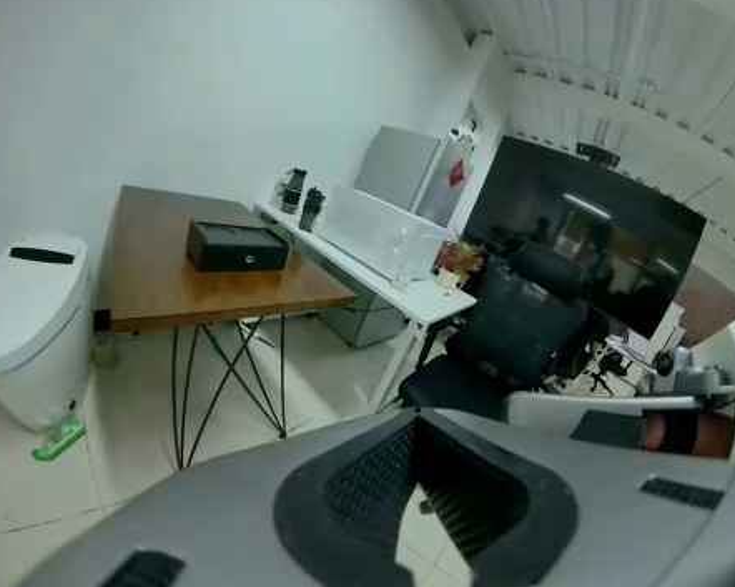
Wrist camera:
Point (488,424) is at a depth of 89 millimetres.
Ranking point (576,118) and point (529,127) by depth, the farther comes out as point (529,127).
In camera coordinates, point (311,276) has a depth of 778 millimetres.
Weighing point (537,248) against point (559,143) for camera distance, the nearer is point (537,248).
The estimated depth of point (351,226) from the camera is 996 millimetres.
